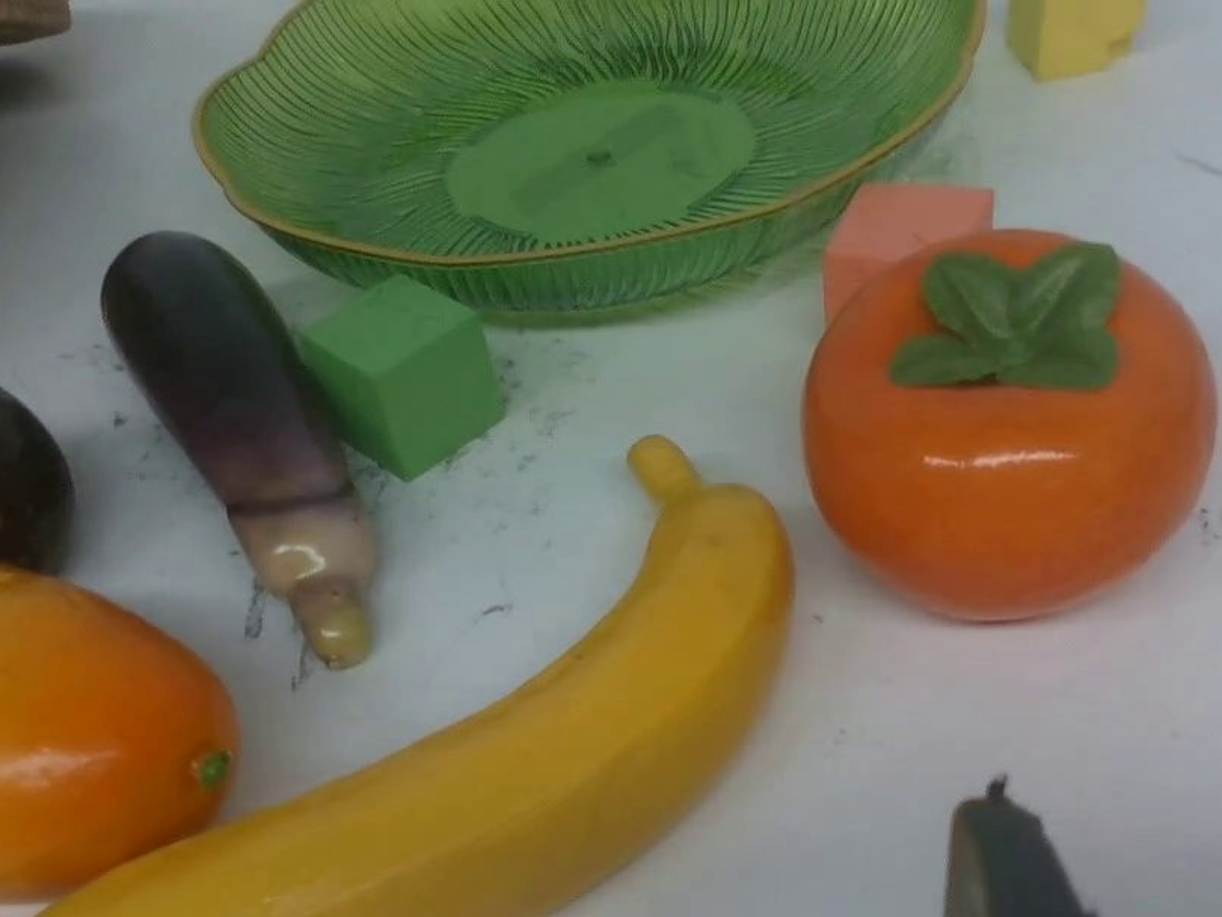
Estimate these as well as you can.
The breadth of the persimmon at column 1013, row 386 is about 82 millimetres.
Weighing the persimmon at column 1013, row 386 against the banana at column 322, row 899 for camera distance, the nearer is the banana.
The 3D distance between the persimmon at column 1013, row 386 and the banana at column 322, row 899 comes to 157 millimetres.
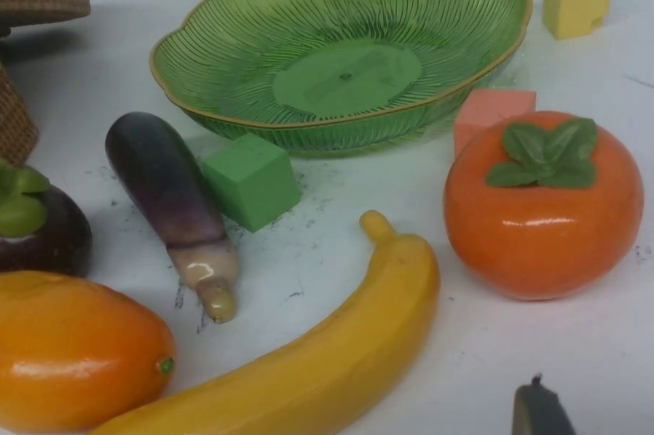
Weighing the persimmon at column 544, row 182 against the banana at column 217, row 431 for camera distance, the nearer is the banana.
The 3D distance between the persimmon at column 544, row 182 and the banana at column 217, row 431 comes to 156 millimetres.
